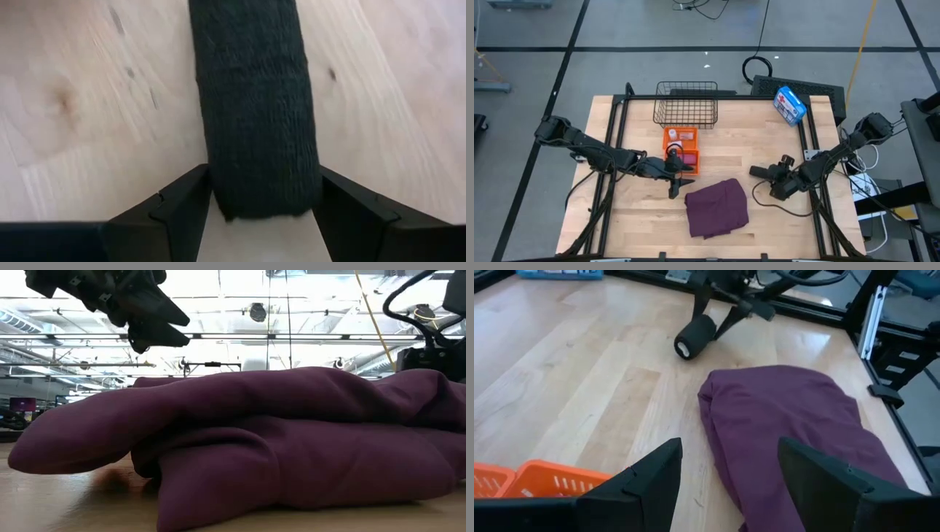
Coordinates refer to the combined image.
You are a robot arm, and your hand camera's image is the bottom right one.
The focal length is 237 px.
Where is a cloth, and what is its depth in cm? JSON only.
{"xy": [794, 430], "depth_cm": 22.6}
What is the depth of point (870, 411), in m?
0.38
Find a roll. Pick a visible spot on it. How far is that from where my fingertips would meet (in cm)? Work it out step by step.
Where the fingertips would meet: pixel (730, 444), depth ≈ 11.0 cm
Roll: pixel (695, 337), depth ≈ 35.9 cm
Ahead = object depth - fingertip depth = 35.9 - 11.0 = 24.9 cm
Right of the fingertips ≈ -3.2 cm
Down from the fingertips ≈ -11.9 cm
Distance = sqrt(ahead^2 + right^2 + down^2) = sqrt(24.9^2 + (-3.2)^2 + (-11.9)^2) = 27.8 cm
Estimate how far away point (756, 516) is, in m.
0.19
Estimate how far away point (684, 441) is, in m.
0.28
